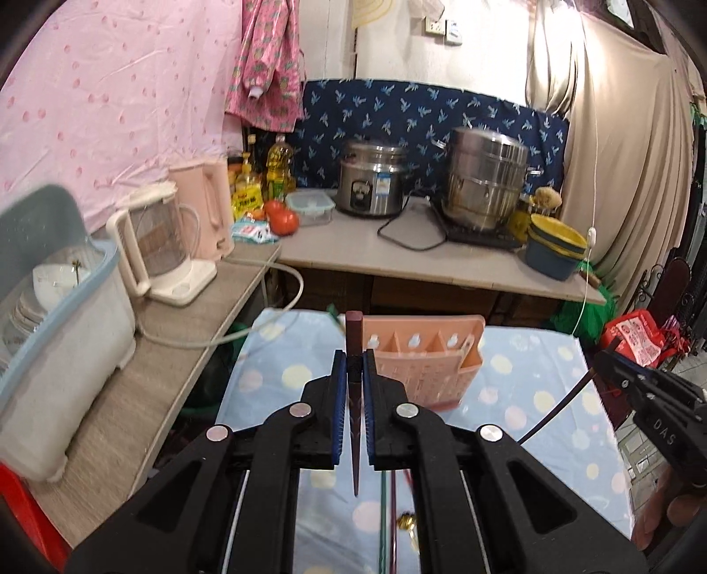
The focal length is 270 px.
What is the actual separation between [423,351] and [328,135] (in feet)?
3.263

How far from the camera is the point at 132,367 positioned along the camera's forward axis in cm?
32.1

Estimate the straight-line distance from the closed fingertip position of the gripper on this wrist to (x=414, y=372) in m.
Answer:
0.214

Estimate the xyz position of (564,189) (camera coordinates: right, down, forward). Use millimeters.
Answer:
(893, -413, 845)

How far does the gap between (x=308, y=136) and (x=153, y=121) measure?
680mm

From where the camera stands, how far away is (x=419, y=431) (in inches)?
2.65

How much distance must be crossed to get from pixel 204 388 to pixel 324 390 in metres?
0.595

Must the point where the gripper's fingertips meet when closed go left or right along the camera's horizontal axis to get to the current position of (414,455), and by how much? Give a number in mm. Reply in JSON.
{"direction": "right", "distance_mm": 17}

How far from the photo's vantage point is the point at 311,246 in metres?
0.735

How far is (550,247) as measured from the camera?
2.108 ft

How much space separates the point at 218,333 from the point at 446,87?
1132 millimetres

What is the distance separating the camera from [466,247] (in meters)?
0.809

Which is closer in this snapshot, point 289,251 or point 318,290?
point 289,251

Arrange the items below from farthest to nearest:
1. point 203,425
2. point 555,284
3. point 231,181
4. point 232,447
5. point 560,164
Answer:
point 560,164 > point 231,181 > point 555,284 > point 203,425 > point 232,447

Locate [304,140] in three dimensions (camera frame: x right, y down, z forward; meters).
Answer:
(-0.215, -0.637, 1.050)

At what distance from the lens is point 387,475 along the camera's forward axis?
0.971 ft

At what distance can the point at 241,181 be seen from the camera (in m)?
0.781

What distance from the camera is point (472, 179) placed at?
2.320 feet

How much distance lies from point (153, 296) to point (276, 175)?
2.052ft

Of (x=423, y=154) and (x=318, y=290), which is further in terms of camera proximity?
(x=423, y=154)

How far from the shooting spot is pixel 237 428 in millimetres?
339

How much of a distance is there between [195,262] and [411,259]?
1.771 feet

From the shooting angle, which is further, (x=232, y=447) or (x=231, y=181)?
(x=231, y=181)

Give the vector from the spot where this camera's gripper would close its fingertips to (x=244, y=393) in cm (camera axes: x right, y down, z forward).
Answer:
(-17.9, 14.0, 26.3)

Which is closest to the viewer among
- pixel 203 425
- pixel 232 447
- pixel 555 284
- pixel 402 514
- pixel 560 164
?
pixel 232 447

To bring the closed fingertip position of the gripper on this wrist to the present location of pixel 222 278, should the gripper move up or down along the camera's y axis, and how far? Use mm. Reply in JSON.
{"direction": "up", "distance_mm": 52}

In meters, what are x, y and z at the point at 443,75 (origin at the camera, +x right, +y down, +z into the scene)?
(0.392, -0.921, 0.875)
